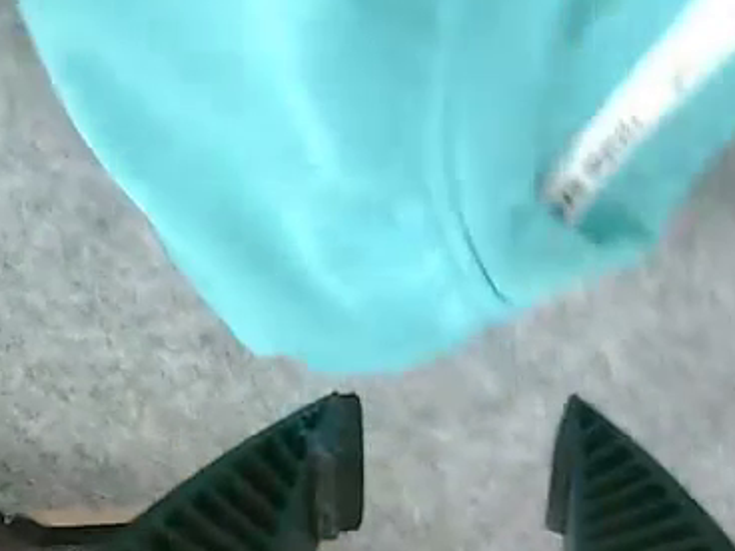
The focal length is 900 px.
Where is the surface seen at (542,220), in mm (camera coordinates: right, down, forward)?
(33, -10, 168)

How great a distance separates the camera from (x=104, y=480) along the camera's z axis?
0.805 ft

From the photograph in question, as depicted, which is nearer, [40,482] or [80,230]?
[80,230]

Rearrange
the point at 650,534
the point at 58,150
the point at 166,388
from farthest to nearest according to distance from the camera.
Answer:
the point at 166,388 → the point at 58,150 → the point at 650,534

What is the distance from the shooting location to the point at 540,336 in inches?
7.69

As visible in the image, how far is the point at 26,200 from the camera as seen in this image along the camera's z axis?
0.192 m

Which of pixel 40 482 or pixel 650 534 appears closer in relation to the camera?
pixel 650 534

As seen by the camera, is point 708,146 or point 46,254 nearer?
point 708,146

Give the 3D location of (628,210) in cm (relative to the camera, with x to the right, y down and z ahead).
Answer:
(5.0, -1.2, 16.8)

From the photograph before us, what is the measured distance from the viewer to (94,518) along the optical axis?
256 mm

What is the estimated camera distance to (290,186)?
0.175 m

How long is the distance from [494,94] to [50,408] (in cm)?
14.0

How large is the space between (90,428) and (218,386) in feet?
0.130

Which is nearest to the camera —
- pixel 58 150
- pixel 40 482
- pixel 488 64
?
pixel 488 64

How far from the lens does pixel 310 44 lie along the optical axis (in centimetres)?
15.7

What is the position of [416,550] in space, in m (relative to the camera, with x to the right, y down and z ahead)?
(0.013, 0.075, 0.245)

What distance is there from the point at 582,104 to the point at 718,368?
0.073m

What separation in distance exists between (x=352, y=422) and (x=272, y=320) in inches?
2.64

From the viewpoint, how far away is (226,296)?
19.2 centimetres

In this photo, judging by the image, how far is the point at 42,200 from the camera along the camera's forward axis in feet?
0.628

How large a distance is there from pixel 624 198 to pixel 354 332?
62 mm

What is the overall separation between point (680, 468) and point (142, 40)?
15.4 cm

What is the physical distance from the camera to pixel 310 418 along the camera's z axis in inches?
4.99
